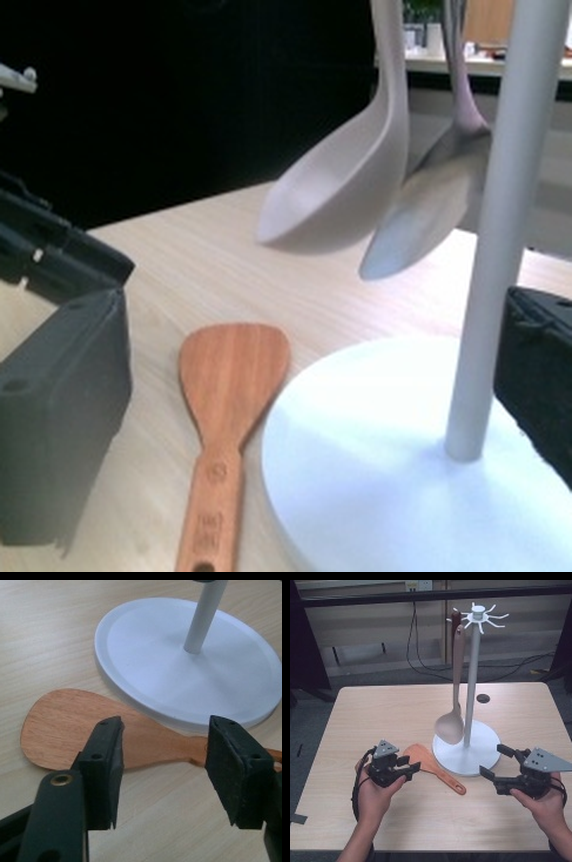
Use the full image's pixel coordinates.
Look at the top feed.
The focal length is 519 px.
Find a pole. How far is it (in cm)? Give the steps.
Pixel: (501, 225)
Edge pixels: (480, 225), (524, 233)
Size in the image = √((524 − 480)² + (233 − 225)²) = 45 px
Real size ≈ 1.6 cm
Depth = focal length × real size ÷ size in the image = 519 × 1.6 ÷ 45 = 18.5 cm
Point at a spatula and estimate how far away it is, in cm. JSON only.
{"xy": [229, 404], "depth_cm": 30.4}
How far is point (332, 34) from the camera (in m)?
1.331
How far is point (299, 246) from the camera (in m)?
0.182
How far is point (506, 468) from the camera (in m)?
0.248
